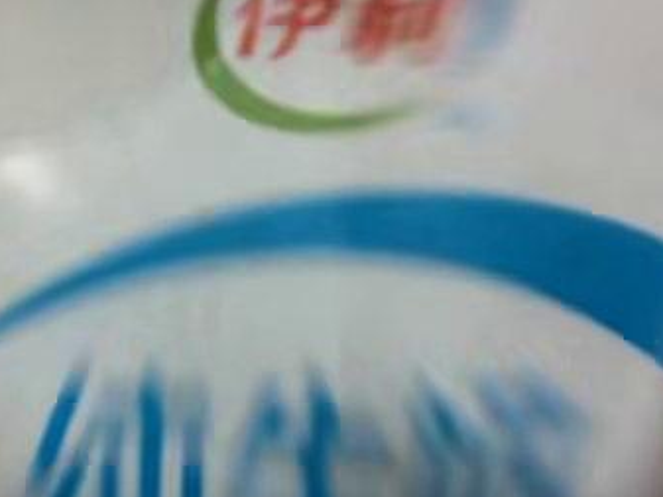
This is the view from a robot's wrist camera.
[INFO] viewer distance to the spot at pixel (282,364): 15 cm
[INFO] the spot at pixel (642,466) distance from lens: 16 cm
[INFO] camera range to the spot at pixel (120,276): 14 cm
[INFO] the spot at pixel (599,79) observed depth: 14 cm
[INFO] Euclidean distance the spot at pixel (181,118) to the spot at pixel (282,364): 3 cm
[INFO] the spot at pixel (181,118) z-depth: 14 cm
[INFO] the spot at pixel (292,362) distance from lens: 15 cm
